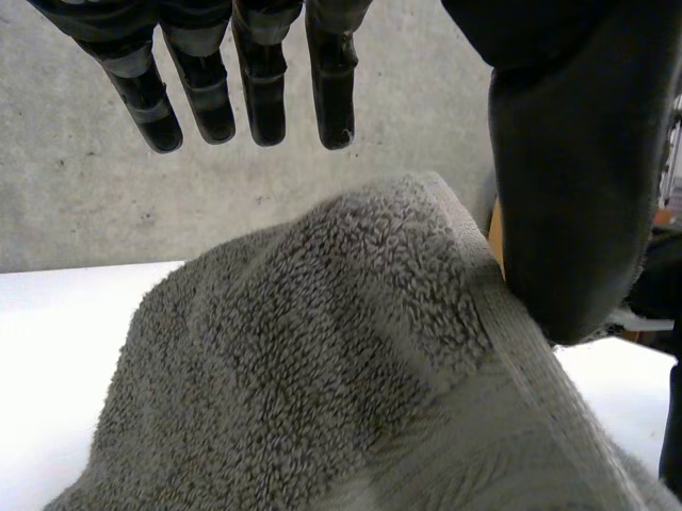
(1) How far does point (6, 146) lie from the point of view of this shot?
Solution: 532 mm.
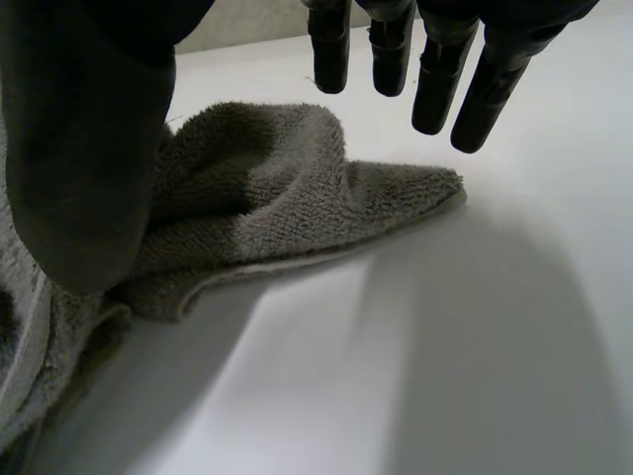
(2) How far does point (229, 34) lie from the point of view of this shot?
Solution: 761 mm.
